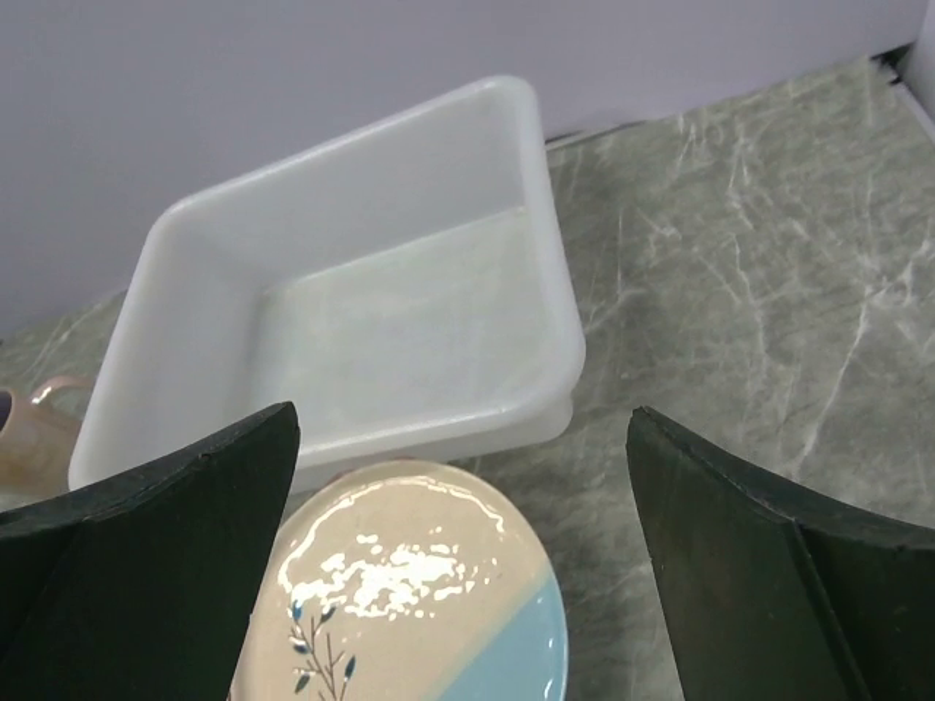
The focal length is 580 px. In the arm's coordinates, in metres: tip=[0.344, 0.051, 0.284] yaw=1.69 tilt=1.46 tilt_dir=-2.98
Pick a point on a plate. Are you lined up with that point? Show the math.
Plate: at (411, 587)
Where the gripper would land, going straight down: (635, 595)
Offset right in the image ~ -0.120 m
Offset up in the image ~ -0.001 m
Image right, in the arm's axes = (cos(yaw), sin(yaw)) = (cos(1.69), sin(1.69)) = (-0.119, 0.993)
Image up, in the arm's axes = (-sin(yaw), cos(yaw)) = (-0.993, -0.119)
Move = offset right * image right + offset up * image up = -0.120 * (-0.119, 0.993) + (-0.001) * (-0.993, -0.119) = (0.015, -0.119) m
Goal = tip + move = (0.344, 0.051) + (0.015, -0.119) = (0.359, -0.068) m
Distance to move = sqrt(0.015**2 + (-0.119)**2) = 0.120 m
Lined up (within 0.02 m)? 0.120 >= 0.02, so no
